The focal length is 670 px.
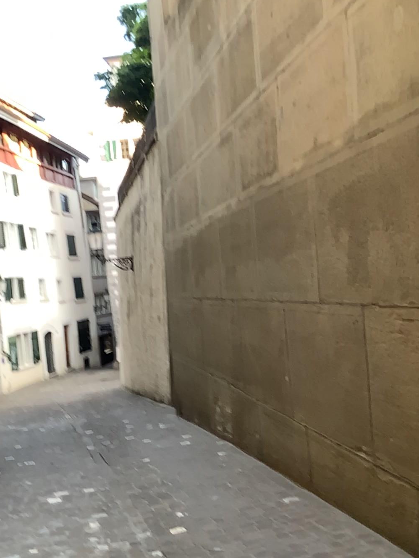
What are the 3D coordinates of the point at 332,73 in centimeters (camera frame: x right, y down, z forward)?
(73, -121, 397)

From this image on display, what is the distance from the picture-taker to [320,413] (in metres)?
4.57

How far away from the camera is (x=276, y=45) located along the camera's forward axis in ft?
16.1

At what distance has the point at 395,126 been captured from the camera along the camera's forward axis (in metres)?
3.30

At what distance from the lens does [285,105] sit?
4.80 m

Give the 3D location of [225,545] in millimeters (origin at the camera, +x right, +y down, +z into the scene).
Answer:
(94, 1555, 3901)

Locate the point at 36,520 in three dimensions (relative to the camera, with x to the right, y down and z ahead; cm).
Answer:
(-122, 170, 467)

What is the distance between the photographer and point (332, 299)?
422 centimetres

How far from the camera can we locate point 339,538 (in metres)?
3.77

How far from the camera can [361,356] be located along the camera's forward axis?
3.88 meters

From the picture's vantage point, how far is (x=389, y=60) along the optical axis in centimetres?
330

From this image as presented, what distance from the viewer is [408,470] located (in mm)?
3417
